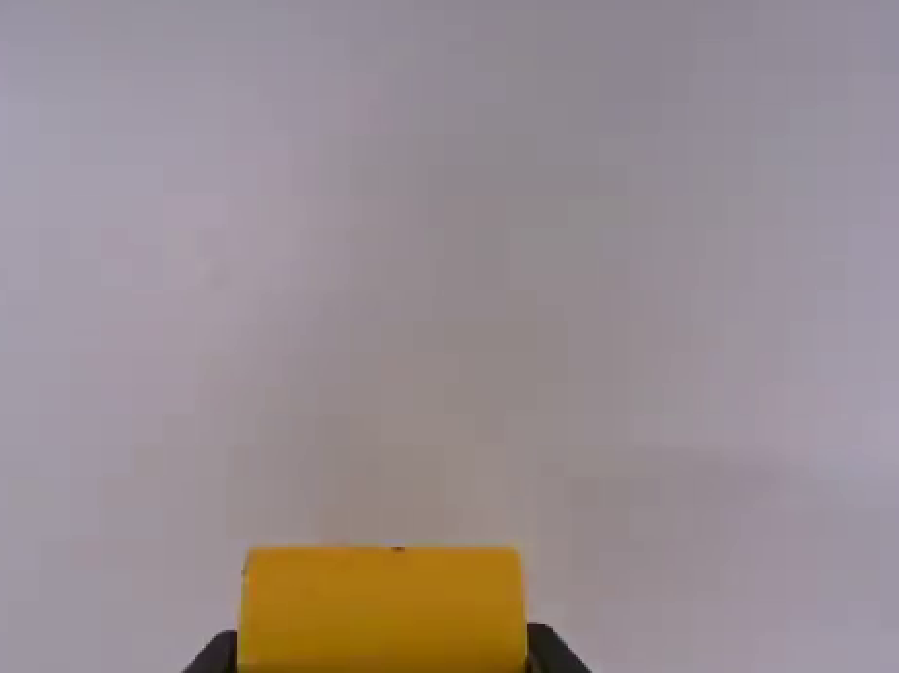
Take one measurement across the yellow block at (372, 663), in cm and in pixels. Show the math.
True size: about 3.1 cm
Opposite edges: (238, 661), (524, 666)
Size in the image = sqrt((524 - 238)^2 + (666 - 661)^2) = 286 px
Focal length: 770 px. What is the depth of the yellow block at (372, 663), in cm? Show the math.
Distance from the camera = focal length * true size / size in the image = 770 * 3.1 / 286 = 8.3 cm
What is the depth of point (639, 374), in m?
0.135
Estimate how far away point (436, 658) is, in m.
0.083
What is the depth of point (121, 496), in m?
0.145
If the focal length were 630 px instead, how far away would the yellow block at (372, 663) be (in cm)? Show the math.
Distance from the camera = focal length * true size / size in the image = 630 * 3.1 / 286 = 6.8 cm
